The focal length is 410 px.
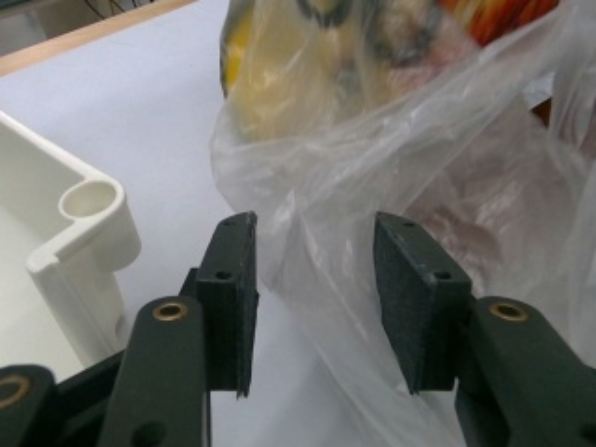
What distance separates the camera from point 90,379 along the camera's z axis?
0.204 feet

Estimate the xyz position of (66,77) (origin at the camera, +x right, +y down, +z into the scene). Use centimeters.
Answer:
(-19.3, -12.1, 32.3)

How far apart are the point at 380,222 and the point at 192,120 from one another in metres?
0.220

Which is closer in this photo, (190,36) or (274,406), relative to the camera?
(274,406)

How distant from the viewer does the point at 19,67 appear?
0.359m

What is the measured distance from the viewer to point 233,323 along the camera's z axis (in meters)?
0.075

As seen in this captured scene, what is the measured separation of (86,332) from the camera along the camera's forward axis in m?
0.115

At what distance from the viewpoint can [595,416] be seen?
4.8cm

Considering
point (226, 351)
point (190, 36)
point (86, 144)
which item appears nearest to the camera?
point (226, 351)

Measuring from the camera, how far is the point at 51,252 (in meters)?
0.101

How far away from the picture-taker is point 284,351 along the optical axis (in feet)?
0.557

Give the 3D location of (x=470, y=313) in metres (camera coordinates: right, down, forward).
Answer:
(0.031, 0.016, 0.074)

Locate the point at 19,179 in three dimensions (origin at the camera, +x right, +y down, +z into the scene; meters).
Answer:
(-0.119, -0.019, 0.165)

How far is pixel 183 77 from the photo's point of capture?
1.075 ft

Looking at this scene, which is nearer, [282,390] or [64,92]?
[282,390]

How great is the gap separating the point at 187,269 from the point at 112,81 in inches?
8.32

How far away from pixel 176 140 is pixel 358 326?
20.7 cm

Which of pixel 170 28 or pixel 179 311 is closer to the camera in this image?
pixel 179 311

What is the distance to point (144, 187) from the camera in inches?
9.27

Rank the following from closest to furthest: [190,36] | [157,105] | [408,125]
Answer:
[408,125] < [157,105] < [190,36]

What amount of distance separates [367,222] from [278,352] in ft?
0.271

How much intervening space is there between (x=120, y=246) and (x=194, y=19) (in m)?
0.367

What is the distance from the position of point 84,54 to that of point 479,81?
1.169ft
